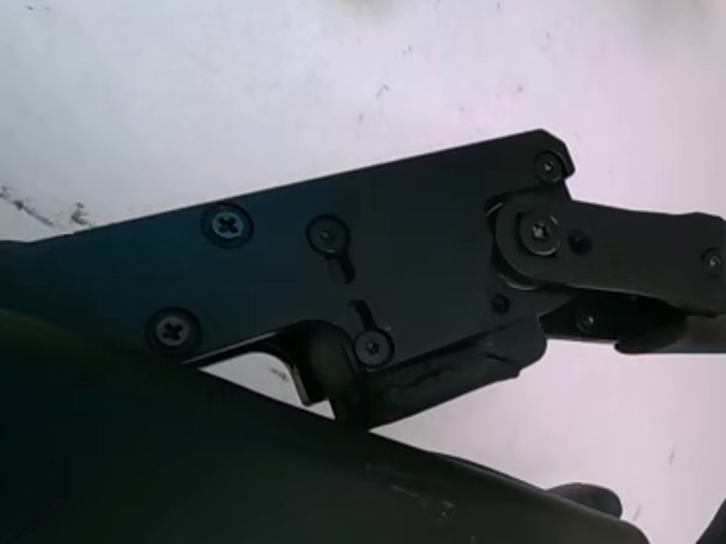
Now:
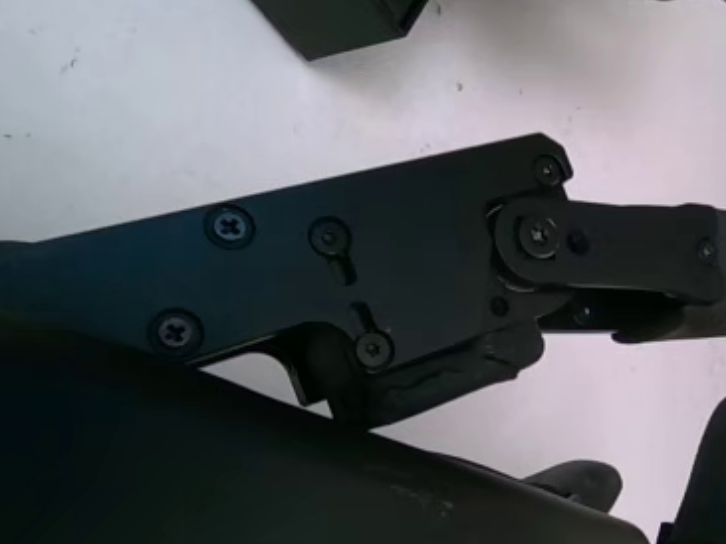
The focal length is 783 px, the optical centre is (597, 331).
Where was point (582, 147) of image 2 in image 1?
[560, 64]
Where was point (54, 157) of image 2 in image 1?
[66, 30]
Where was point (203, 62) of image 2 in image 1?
out of view
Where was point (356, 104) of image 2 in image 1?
[340, 4]
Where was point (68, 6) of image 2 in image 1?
out of view
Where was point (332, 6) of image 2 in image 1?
out of view
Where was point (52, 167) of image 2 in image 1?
[65, 39]
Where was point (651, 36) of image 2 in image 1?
out of view
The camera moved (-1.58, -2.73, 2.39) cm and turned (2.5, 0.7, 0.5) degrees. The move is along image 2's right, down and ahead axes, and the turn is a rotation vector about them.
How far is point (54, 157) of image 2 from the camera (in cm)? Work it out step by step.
Same point in image 1: (66, 30)
Lens distortion: too large to triangulate
Depth ≈ 17.0 cm
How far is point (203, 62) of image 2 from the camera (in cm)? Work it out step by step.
Same point in image 1: out of view, so can't triangulate
Depth ≈ 19.6 cm
